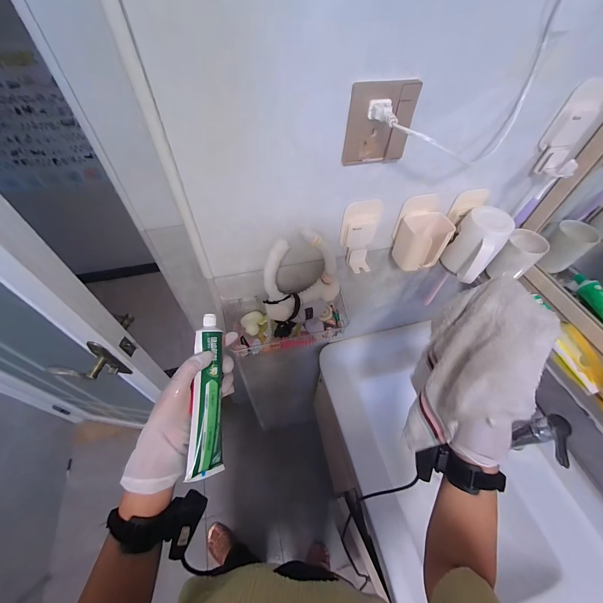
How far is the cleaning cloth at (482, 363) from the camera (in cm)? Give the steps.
Opposite edges: (503, 276), (449, 443)
True span ≈ 21.6 cm
Span in the image = √((503 − 449)² + (443 − 276)²) = 176 px
Focal length ≈ 280 px
Depth = focal length × true span ÷ span in the image = 280 × 21.6 ÷ 176 = 34.4 cm
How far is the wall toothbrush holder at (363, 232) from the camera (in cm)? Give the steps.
Opposite edges: (370, 199), (354, 273)
True span ≈ 12.9 cm
Span in the image = √((370 − 354)² + (273 − 199)²) = 76 px
Depth = focal length × true span ÷ span in the image = 280 × 12.9 ÷ 76 = 47.5 cm
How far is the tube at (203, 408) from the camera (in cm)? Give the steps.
Opposite edges: (215, 315), (203, 479)
True span ≈ 21.8 cm
Span in the image = √((215 − 203)² + (479 − 315)²) = 164 px
Depth = focal length × true span ÷ span in the image = 280 × 21.8 ÷ 164 = 37.2 cm
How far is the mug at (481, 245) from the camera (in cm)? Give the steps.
Opposite edges: (501, 209), (451, 272)
True span ≈ 14.2 cm
Span in the image = √((501 − 451)² + (272 − 209)²) = 80 px
Depth = focal length × true span ÷ span in the image = 280 × 14.2 ÷ 80 = 49.7 cm
